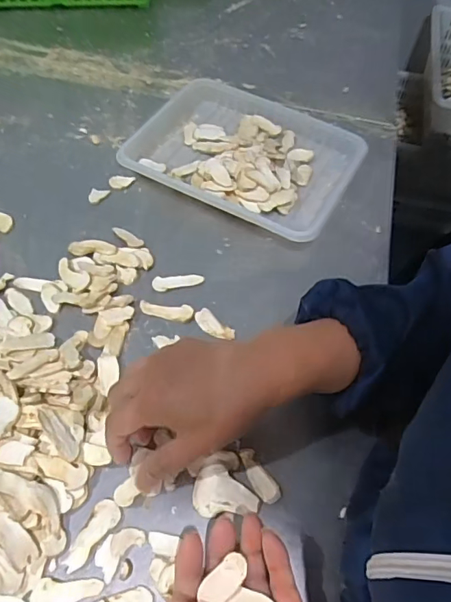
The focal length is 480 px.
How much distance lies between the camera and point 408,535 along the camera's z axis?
8.62 inches

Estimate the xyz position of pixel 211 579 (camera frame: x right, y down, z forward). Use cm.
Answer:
(-1.0, 18.8, 32.4)

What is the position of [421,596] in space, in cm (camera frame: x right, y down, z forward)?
(8.2, 12.3, 19.9)

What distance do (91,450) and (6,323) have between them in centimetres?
15.4

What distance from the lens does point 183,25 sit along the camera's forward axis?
825 millimetres

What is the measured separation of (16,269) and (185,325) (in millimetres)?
194

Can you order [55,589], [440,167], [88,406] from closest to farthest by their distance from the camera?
[55,589] < [88,406] < [440,167]

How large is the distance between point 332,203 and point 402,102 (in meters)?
1.38

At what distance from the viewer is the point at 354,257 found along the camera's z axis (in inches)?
21.26

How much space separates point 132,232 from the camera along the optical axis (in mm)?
544

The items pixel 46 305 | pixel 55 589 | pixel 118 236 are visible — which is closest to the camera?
pixel 55 589

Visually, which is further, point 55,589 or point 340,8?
point 340,8

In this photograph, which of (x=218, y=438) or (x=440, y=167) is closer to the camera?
(x=218, y=438)

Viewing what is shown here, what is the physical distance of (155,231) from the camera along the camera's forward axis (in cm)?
54.9

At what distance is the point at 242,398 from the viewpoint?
0.34 meters

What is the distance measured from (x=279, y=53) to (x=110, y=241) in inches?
18.61

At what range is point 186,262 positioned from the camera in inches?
20.47

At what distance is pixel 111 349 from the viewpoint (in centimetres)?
45.4

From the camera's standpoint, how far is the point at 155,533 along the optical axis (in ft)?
1.22

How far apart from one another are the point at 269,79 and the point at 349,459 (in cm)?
60.4

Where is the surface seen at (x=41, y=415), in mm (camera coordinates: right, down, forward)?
(-149, 93, 387)

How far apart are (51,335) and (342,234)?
338mm

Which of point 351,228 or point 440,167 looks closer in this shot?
point 351,228
